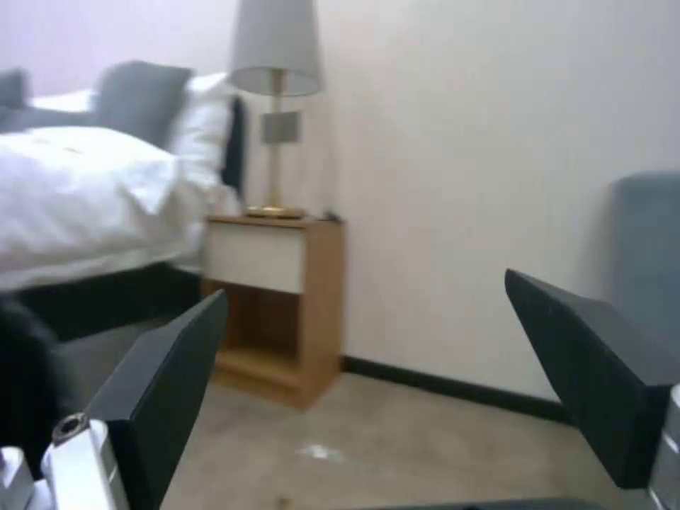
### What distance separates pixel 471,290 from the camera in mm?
That's 1167 millimetres.

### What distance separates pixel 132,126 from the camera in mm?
That's 1187 millimetres.

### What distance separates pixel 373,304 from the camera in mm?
That's 1304 millimetres.

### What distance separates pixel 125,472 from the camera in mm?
That's 76 millimetres.

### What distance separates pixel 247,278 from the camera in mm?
That's 1111 millimetres.

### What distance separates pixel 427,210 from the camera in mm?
That's 1215 millimetres.

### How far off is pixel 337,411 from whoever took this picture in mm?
Depth: 1077 millimetres.

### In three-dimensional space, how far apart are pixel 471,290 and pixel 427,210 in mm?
Straight line: 251 millimetres.

